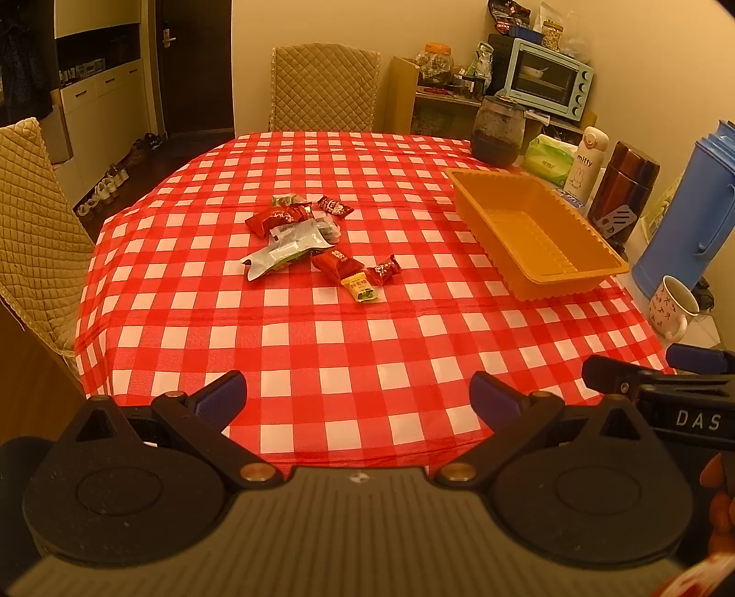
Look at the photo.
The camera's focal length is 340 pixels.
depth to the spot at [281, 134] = 0.76 m
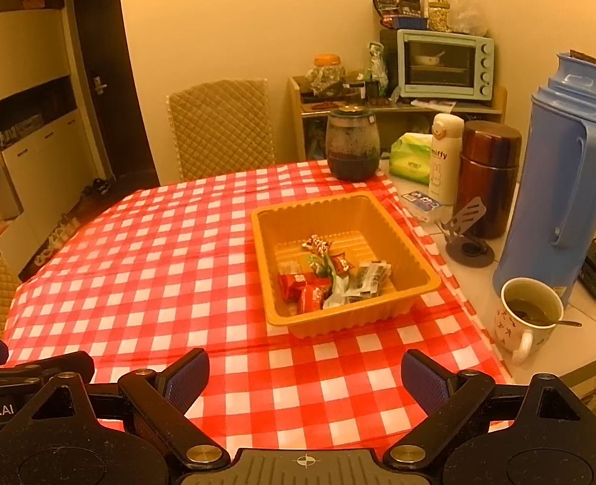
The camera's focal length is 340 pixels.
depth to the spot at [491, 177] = 0.51 m
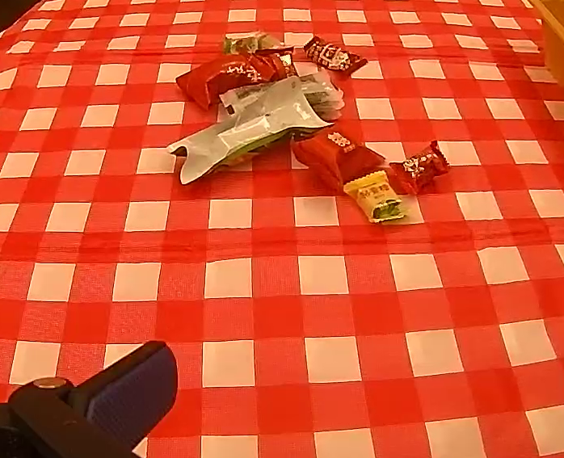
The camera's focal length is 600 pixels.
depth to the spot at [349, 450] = 0.28 m
